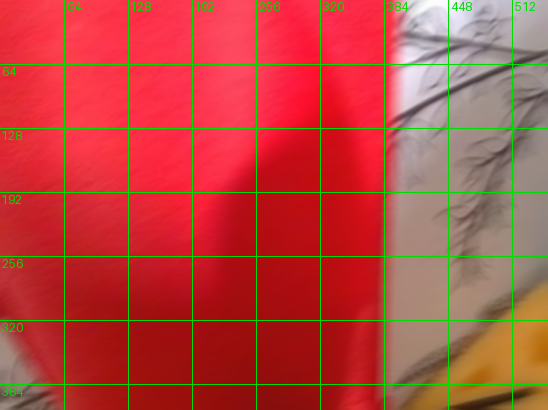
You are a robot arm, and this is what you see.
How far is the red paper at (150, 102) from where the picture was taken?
Close to 7.1 cm.

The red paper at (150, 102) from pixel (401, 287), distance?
About 4.8 cm, straight-line.

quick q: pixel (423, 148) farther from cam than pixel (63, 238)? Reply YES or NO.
YES

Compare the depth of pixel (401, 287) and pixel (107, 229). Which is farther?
Pixel (401, 287) is farther.

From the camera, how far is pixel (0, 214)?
I'd estimate 6.8 cm.

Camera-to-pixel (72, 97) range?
Looks like 6.8 cm.

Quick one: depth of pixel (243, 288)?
Around 8.1 cm.

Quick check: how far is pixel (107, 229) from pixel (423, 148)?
It comes to 4.6 cm.

